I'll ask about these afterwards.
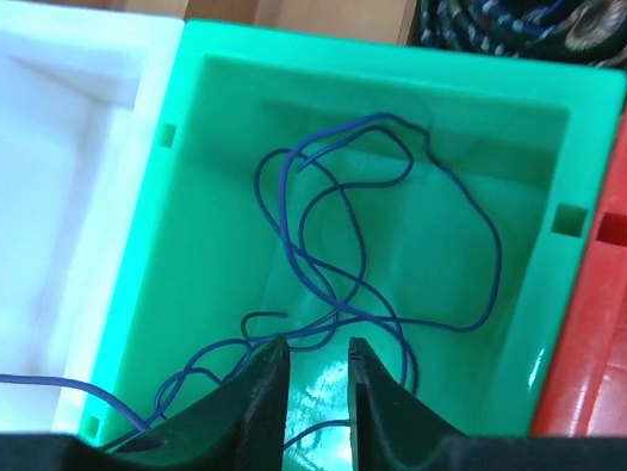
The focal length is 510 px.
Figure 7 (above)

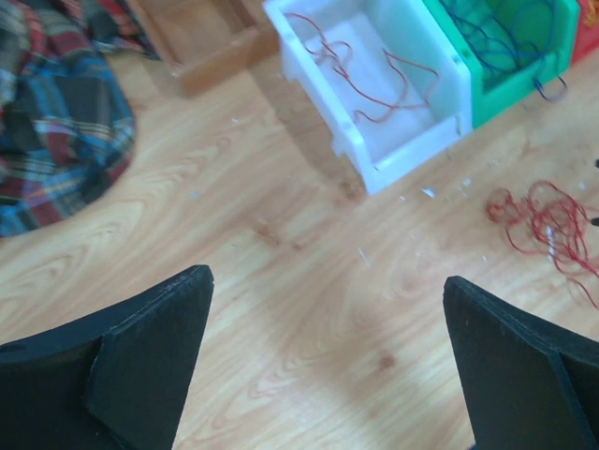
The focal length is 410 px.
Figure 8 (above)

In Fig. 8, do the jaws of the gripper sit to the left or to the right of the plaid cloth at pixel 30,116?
right
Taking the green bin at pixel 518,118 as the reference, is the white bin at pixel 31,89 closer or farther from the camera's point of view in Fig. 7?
farther
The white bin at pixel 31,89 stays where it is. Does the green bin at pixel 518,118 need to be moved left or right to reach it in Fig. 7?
left
